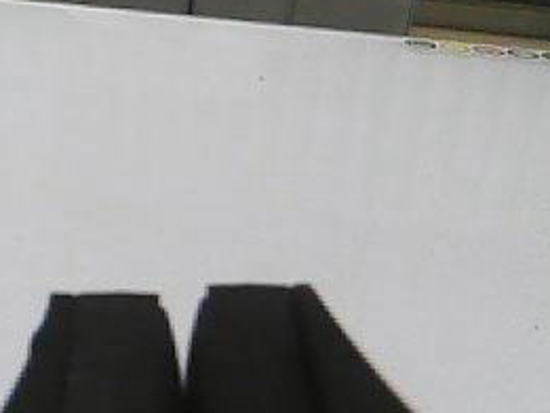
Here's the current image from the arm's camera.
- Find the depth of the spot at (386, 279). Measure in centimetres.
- 53.2 cm
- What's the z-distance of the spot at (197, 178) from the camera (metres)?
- 0.604 m
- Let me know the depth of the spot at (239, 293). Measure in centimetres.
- 13.4 cm
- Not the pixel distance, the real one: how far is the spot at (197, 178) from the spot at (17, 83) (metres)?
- 0.174 m
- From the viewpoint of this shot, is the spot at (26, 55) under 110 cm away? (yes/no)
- Yes
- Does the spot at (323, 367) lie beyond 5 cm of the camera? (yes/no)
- Yes
